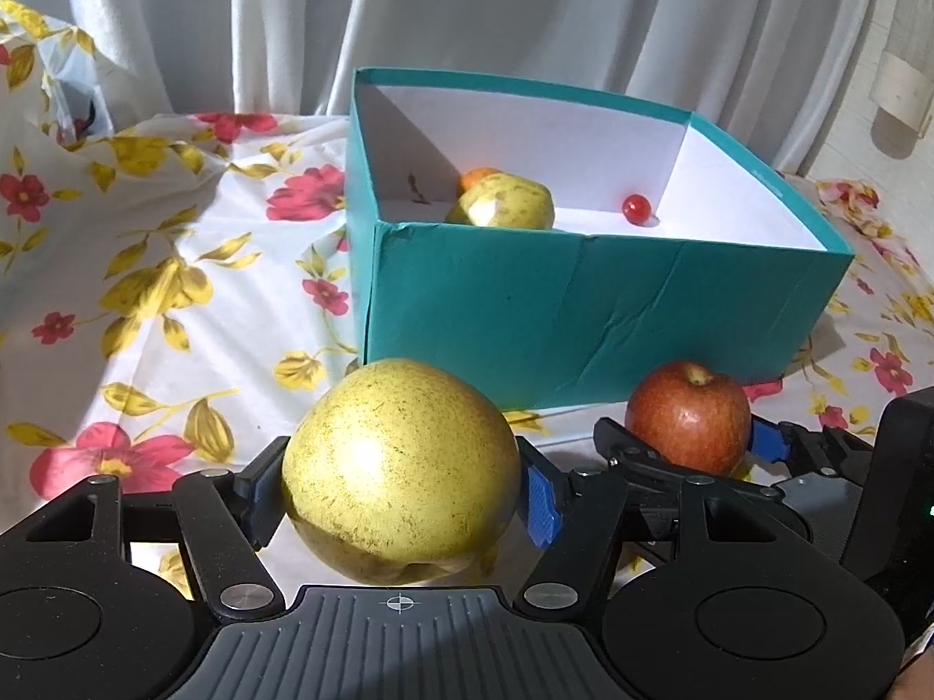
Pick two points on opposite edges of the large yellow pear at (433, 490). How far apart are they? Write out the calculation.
True span ≈ 5.4 cm
Opposite edges: (294, 432), (510, 522)
Apparent span = √((510 - 294)² + (522 - 432)²) = 234 px
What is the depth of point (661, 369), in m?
0.22
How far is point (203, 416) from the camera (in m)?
0.23
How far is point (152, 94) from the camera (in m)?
0.43
